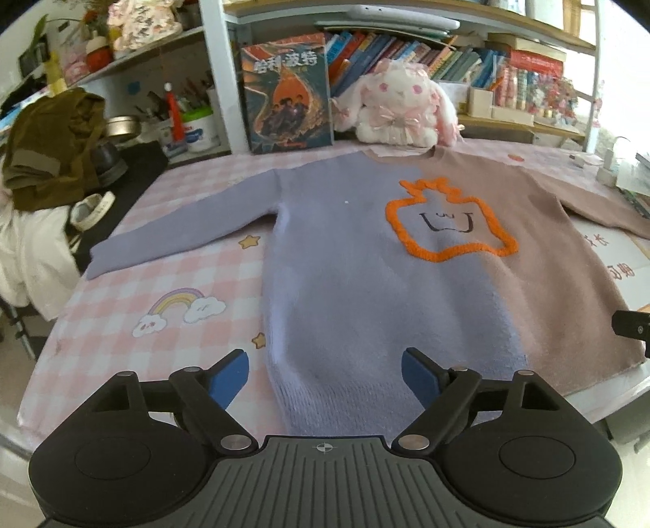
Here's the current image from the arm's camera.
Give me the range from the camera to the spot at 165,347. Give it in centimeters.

24.0

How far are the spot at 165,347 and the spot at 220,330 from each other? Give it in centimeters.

5.5

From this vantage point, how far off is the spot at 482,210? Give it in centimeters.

33.7

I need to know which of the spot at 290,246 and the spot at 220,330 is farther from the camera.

spot at 290,246

